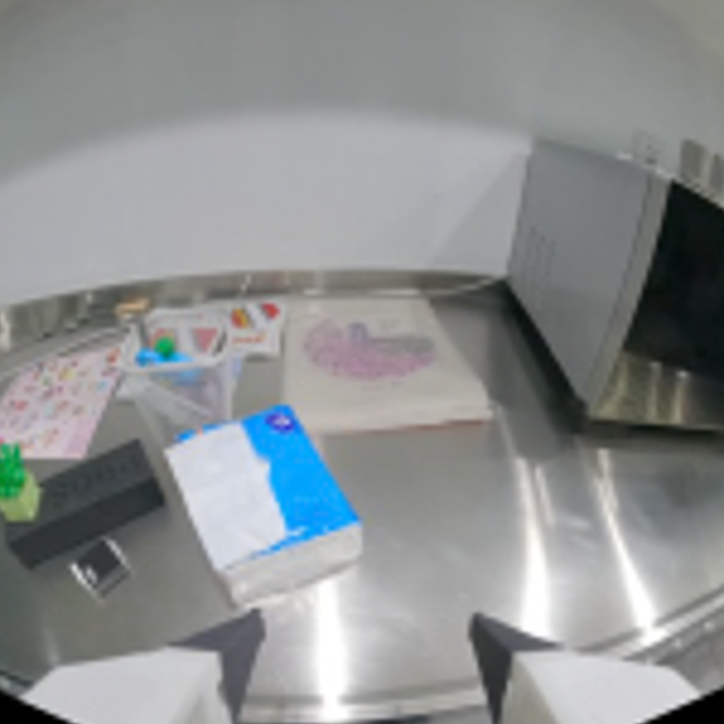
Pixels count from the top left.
Query: Is the spot at pixel (422, 682) nearer to the point the photo was taken from than the spot at pixel (152, 427)? Return a boolean.
Result: True
Query: Point to a pink-patterned sheet, then give the depth in centimetres.
Result: (378, 364), 51 cm
Query: From where this photo was taken, how far away is the black block? [centimetres] A rough figure will do.
Result: 27 cm
Query: From the camera, how far is the spot at pixel (523, 581)? [centimetres] A rough figure will do.
Result: 28 cm
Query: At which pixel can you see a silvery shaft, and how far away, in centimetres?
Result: I can't spot any silvery shaft.
Query: Work out how far the green cactus is from the camera's viewpoint. [centimetres] A rough figure will do.
Result: 23 cm
Query: Which one's further back, the spot at pixel (412, 547) or the steel microwave?
Result: The steel microwave
